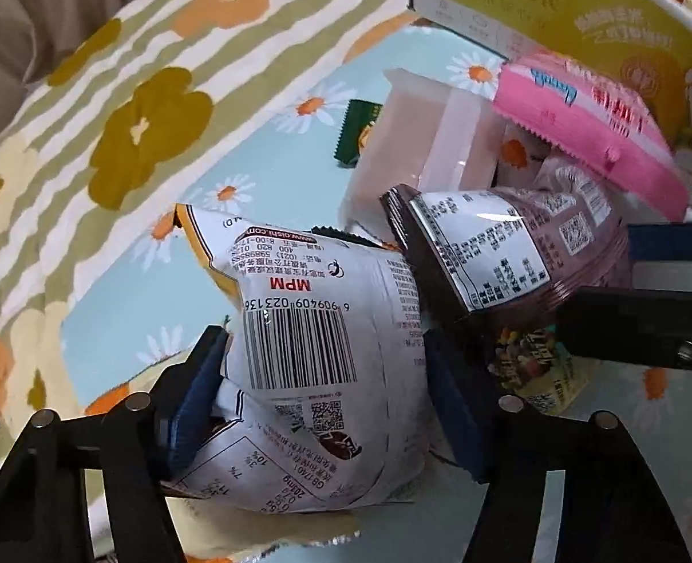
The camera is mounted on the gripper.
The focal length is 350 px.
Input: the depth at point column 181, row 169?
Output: 17.6 inches
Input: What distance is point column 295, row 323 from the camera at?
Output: 3.7 inches
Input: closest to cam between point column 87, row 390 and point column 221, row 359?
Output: point column 221, row 359
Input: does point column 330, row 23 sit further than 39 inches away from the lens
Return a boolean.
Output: false
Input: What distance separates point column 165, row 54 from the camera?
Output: 21.7 inches
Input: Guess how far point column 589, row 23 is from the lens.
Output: 5.3 inches
